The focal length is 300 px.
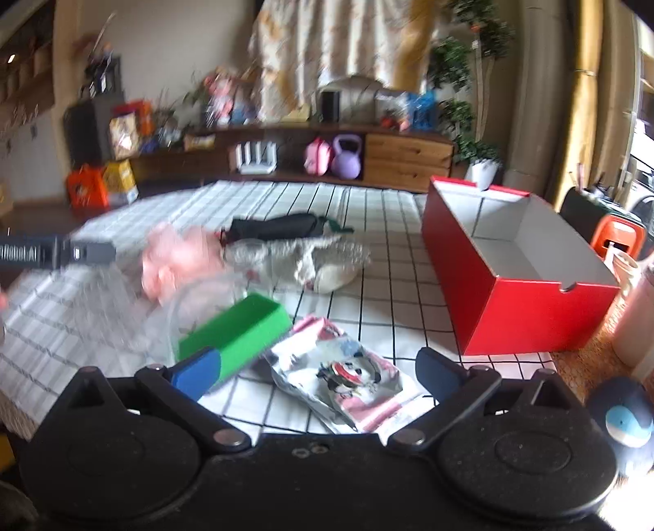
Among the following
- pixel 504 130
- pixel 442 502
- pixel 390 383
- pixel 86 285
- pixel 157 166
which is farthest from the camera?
pixel 157 166

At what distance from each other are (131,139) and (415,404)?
2.537 meters

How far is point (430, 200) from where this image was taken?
17.92 inches

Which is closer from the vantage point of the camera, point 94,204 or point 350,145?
point 350,145

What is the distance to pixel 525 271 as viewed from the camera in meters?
0.432

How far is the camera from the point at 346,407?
22.8cm

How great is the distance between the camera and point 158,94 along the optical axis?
1.840m

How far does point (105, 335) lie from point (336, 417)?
303 mm

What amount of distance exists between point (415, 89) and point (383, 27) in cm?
44.8

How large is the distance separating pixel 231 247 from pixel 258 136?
5.790 ft

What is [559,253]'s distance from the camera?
0.368m

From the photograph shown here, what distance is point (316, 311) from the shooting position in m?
0.366

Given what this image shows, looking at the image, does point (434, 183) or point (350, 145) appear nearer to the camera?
point (434, 183)

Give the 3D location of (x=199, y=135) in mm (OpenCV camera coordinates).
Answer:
(-808, -946, 1746)

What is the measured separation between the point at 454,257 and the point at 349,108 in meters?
1.825

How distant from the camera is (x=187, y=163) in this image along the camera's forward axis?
1819 mm

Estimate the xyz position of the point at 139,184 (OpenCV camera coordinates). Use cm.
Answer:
(-147.5, -75.7, 206.0)

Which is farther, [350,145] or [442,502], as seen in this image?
[350,145]

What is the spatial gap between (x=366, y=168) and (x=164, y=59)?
1806 mm

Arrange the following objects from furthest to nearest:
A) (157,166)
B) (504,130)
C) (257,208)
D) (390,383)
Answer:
(157,166) > (504,130) > (257,208) > (390,383)

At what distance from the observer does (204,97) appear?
1754 mm

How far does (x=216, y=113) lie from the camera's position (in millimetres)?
1798

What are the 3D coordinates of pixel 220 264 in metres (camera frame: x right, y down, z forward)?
(-0.128, -0.017, 0.374)
